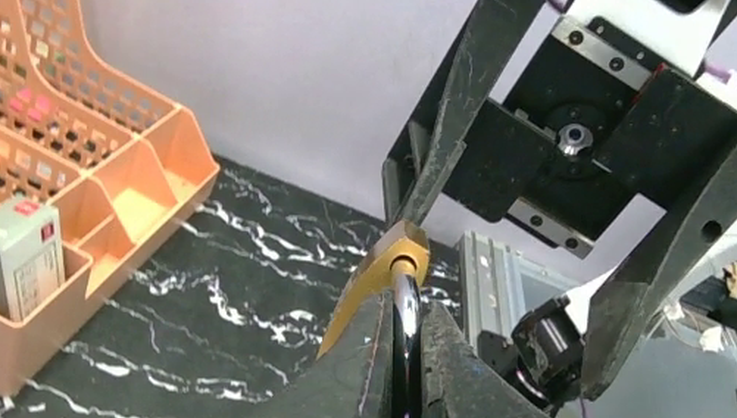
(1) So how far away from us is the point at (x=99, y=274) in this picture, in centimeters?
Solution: roughly 59 centimeters
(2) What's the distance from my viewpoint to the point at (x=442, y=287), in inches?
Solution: roughly 32 inches
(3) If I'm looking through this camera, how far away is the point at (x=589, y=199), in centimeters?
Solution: roughly 29 centimeters
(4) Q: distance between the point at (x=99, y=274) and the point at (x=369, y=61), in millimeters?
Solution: roughly 387 millimeters
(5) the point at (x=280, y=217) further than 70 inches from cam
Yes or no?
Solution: no
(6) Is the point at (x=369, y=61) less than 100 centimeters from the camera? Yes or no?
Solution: yes
